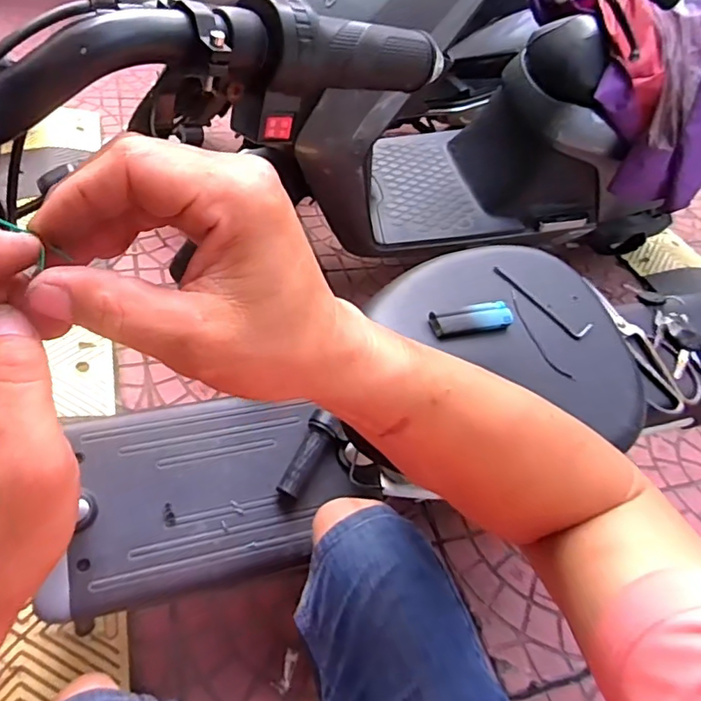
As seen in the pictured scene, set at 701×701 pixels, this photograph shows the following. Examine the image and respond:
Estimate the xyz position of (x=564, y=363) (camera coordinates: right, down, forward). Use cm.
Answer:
(18.8, 0.8, 52.8)

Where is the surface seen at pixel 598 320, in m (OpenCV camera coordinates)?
(0.229, -0.031, 0.554)

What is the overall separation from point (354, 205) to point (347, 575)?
0.695 meters

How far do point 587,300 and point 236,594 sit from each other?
723 mm

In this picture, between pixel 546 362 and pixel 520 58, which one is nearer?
pixel 546 362

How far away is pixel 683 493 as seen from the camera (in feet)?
4.336

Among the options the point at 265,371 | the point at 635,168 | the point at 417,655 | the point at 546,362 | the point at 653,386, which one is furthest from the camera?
the point at 635,168

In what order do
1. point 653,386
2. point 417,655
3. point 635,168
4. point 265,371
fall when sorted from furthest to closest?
point 635,168 → point 653,386 → point 417,655 → point 265,371

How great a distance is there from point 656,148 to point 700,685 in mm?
1174

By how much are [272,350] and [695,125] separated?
1.282 m

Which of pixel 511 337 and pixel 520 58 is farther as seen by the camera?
pixel 520 58

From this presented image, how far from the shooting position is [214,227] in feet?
0.623

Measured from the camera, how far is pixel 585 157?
1274 millimetres

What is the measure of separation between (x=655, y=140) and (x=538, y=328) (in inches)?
34.95

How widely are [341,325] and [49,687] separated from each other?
856 millimetres

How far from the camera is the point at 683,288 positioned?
1.894 m

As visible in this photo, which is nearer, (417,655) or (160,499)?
(417,655)

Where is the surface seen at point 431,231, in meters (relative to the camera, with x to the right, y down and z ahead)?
(0.187, -0.287, 1.326)

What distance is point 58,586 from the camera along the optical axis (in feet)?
2.220

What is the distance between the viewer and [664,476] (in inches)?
53.41

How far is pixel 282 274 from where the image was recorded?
0.203 meters

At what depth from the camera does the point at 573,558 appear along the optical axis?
1.127 ft

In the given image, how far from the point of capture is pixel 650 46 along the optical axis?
1.099m
